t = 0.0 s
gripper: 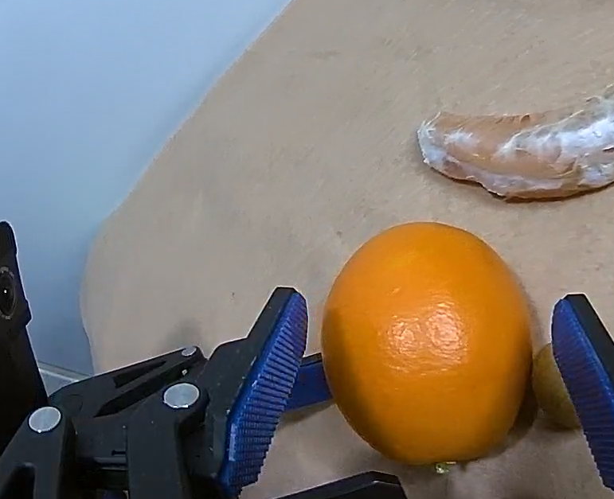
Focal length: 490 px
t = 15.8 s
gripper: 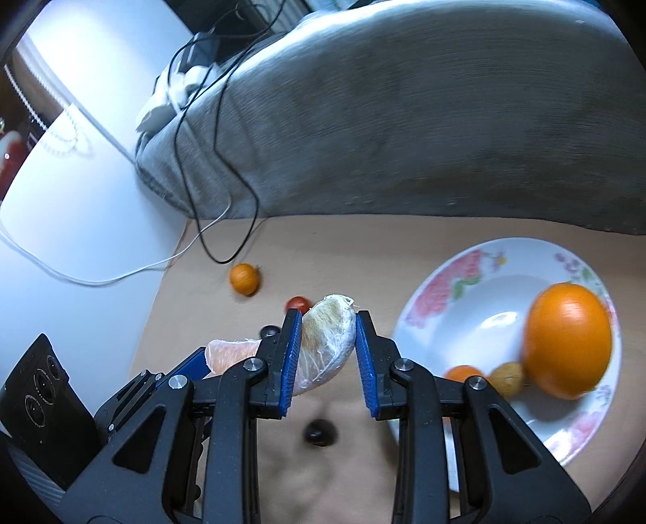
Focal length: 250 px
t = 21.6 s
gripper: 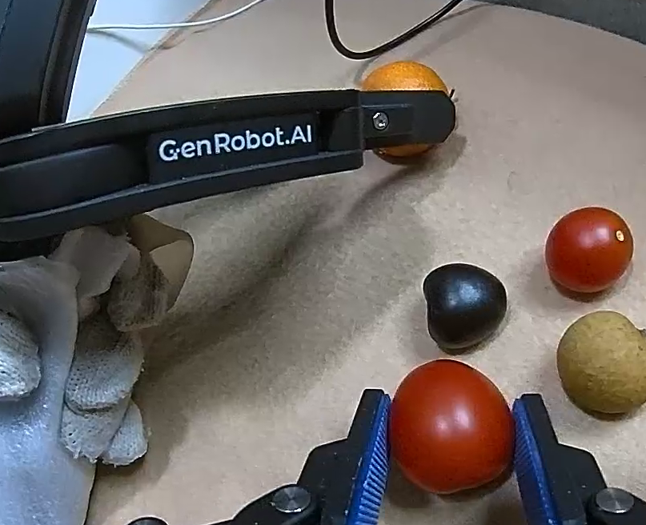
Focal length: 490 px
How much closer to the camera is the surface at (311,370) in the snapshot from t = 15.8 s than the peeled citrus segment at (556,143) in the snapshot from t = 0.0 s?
1.5 inches.

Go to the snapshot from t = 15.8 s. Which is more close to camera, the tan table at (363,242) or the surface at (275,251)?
The tan table at (363,242).

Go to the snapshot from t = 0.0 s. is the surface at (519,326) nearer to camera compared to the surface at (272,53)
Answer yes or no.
Yes.

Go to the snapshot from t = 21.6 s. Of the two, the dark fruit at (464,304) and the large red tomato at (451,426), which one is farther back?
The dark fruit.

